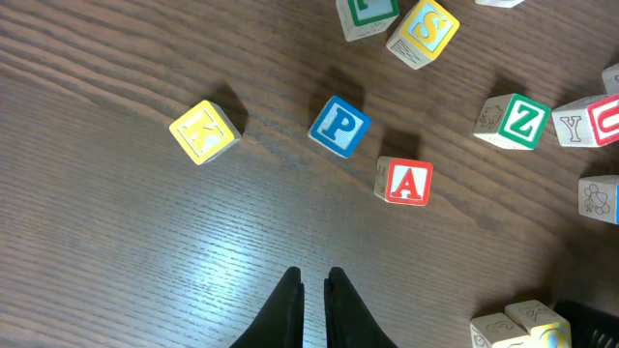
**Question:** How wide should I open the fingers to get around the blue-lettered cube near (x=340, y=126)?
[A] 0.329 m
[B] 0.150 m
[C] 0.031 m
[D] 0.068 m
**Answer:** C

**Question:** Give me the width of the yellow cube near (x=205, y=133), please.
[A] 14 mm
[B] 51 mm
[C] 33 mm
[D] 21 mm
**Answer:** C

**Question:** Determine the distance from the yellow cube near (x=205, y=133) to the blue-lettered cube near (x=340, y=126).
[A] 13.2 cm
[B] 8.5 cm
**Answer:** B

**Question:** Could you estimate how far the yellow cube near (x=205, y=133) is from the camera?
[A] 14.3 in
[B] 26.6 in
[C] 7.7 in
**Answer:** C

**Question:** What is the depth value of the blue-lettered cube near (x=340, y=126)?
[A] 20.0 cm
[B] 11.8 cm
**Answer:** A

